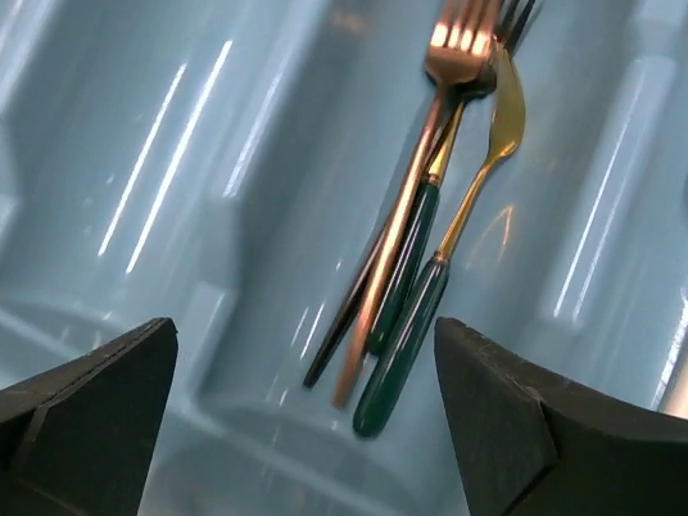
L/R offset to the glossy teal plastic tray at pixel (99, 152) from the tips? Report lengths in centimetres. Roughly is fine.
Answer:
About 11 centimetres to the left.
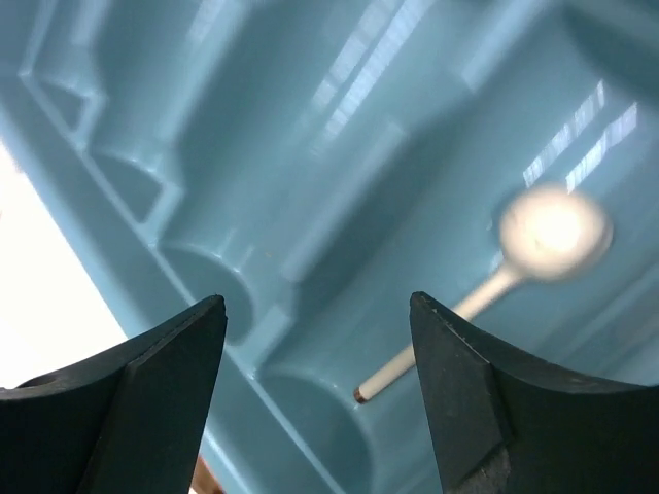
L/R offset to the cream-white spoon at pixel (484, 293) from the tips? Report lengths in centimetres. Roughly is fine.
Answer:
About 9 centimetres to the right.
